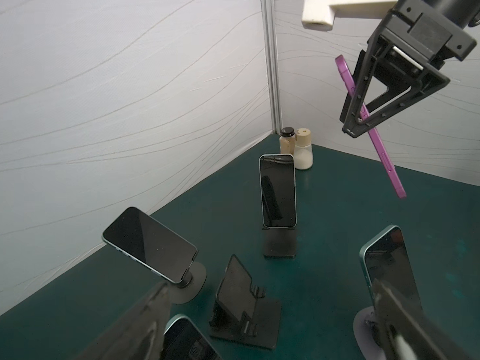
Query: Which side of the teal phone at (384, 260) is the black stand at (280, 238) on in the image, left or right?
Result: Left.
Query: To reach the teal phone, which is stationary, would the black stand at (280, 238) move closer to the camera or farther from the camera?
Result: Closer.
